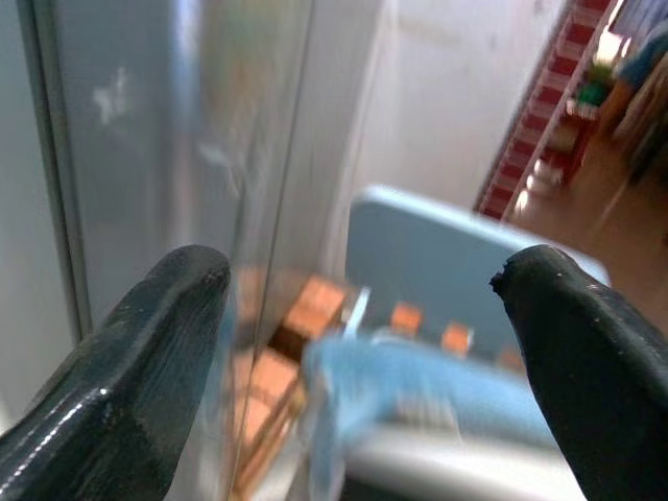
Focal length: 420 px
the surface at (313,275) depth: 104.1 cm.
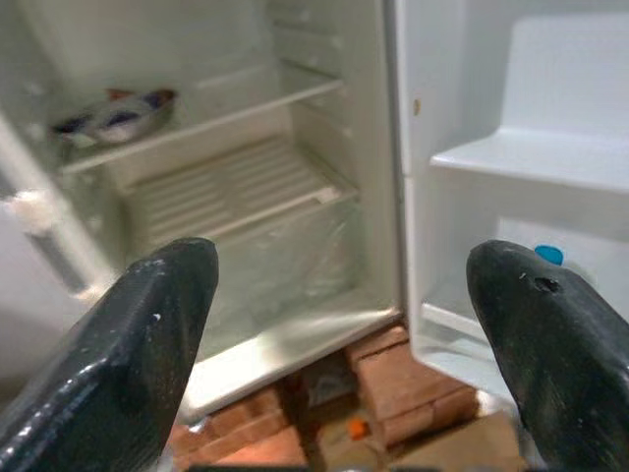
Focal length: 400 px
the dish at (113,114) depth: 50.2 cm.
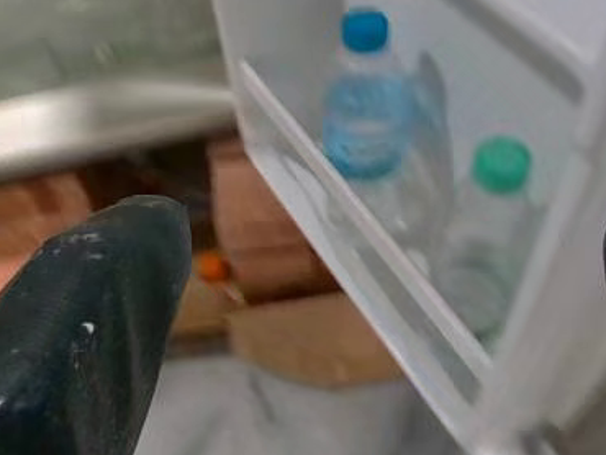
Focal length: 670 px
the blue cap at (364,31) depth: 38.5 cm.
